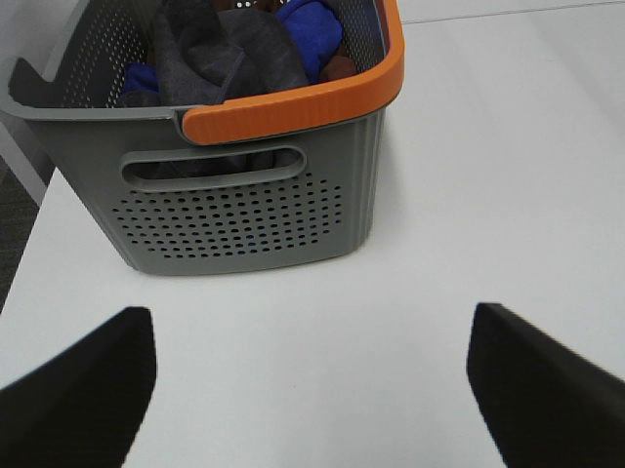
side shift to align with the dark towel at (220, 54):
3 inches to the left
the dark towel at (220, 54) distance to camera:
19 inches
